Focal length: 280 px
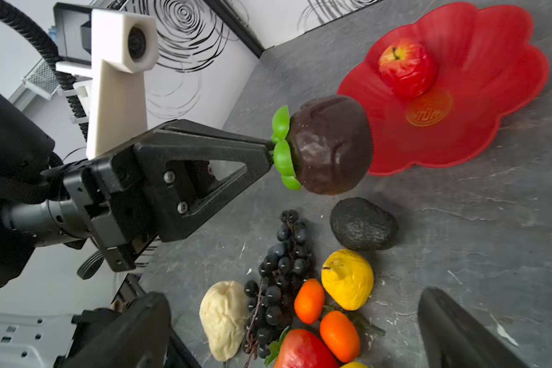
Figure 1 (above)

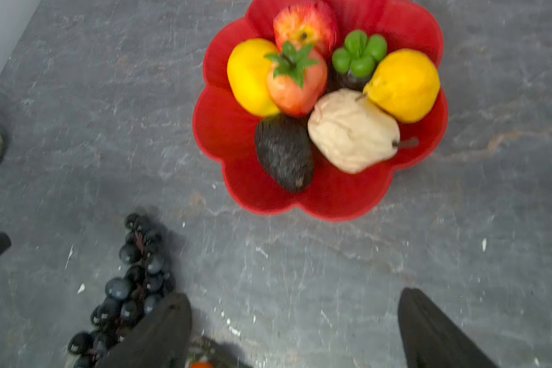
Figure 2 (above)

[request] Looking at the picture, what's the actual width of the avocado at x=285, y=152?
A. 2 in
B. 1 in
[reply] A
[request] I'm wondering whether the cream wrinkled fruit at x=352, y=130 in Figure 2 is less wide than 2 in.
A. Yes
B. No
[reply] B
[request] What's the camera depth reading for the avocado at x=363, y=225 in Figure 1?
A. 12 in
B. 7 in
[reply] A
